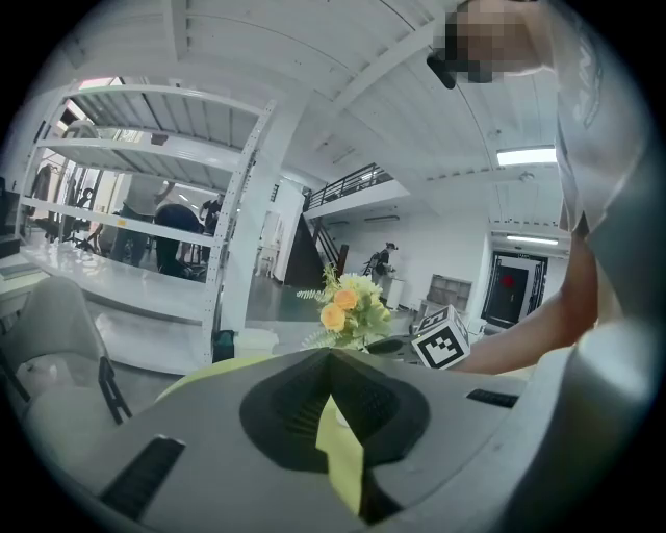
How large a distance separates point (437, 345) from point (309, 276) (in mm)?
4213

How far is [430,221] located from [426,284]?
1589mm

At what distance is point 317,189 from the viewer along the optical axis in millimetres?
7448

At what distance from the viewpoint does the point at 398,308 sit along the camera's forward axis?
3.604m

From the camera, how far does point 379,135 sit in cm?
176.8

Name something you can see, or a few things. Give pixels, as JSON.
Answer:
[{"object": "flowers", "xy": [349, 305]}]

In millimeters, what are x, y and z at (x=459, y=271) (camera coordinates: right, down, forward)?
(2659, 130, 2801)

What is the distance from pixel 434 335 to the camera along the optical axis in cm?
18.8

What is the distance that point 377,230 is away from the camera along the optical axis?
4771 mm

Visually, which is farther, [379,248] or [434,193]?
[379,248]

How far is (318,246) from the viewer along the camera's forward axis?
5.706 meters

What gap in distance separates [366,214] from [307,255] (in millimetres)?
2327

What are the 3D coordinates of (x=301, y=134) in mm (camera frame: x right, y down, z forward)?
(-1184, -4792, 4738)

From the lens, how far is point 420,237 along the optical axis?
3.639 metres

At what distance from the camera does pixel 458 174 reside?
1948mm

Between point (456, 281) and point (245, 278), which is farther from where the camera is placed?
point (456, 281)

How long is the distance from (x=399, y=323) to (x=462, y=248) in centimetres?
211.8

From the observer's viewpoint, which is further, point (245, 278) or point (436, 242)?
point (436, 242)
